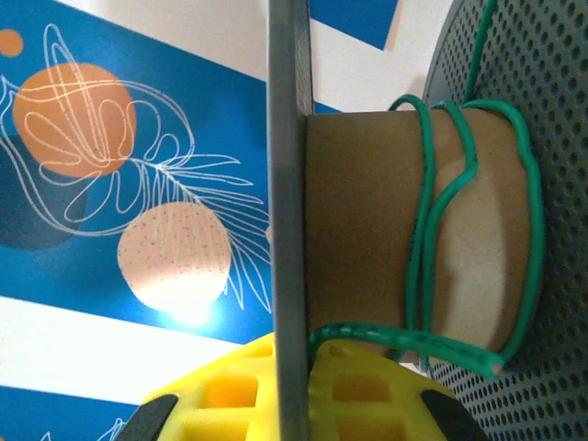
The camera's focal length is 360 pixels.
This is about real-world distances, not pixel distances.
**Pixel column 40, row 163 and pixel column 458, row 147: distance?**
About 57.6 cm.

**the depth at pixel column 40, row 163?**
The camera is 50.5 cm from pixel column 40, row 163.

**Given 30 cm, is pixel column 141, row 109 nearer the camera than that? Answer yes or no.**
no

